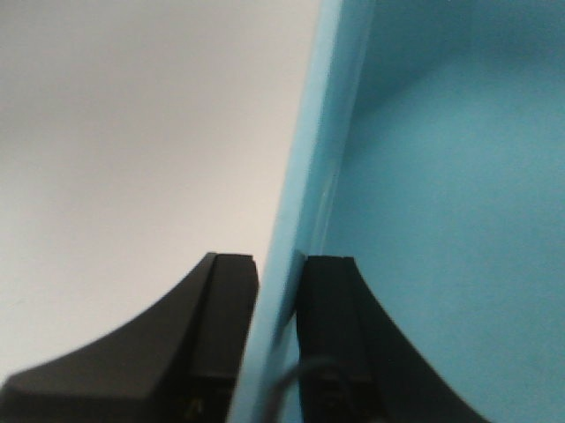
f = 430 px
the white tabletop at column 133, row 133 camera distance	11.8 inches
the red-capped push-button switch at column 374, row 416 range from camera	No red-capped push-button switch visible
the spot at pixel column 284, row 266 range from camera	3.9 inches
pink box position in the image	Not in the image
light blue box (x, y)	column 441, row 176
